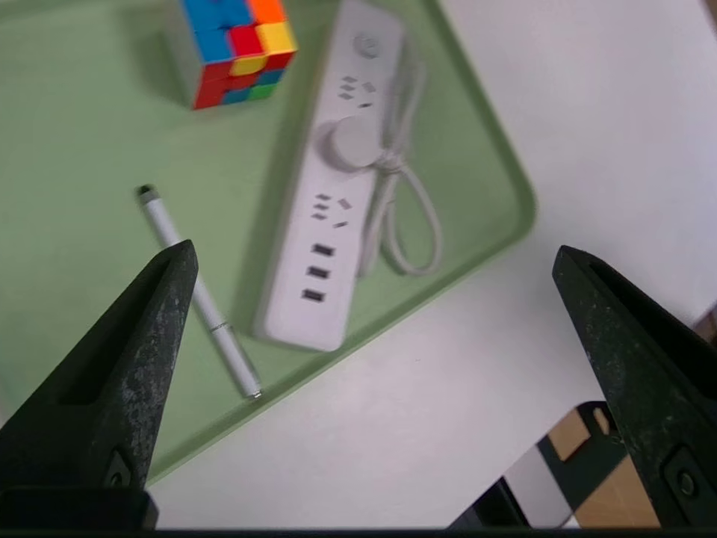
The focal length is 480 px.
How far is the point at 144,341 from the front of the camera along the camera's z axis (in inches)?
3.31

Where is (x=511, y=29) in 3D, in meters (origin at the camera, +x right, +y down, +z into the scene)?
(0.138, -0.217, 0.443)

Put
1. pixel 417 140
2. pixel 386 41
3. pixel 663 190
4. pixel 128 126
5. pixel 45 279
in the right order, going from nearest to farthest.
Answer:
pixel 45 279
pixel 128 126
pixel 386 41
pixel 417 140
pixel 663 190

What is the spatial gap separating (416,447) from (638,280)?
0.908 feet

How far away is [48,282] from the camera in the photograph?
0.250 metres

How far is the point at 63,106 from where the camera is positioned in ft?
0.879

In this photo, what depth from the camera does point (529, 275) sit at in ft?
1.314

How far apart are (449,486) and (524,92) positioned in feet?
1.097

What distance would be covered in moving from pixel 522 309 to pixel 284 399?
20.7 centimetres

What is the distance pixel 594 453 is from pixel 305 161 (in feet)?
1.529

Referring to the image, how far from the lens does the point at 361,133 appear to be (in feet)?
0.967

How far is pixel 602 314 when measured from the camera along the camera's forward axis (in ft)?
0.333

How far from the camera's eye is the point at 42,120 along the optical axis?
26.2 cm

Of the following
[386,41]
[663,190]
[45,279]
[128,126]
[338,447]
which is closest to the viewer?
[45,279]

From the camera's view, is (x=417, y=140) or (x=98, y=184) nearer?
(x=98, y=184)

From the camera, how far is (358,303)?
328 mm

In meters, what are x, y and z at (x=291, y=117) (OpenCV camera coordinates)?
(-0.046, -0.104, 0.330)

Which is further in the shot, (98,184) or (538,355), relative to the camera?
(538,355)

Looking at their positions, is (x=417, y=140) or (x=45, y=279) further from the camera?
(x=417, y=140)

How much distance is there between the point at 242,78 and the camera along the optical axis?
28.2cm

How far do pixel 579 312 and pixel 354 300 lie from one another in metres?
0.222

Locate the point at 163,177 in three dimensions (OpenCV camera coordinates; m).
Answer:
(-0.118, -0.055, 0.286)

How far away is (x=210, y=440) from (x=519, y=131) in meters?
0.347
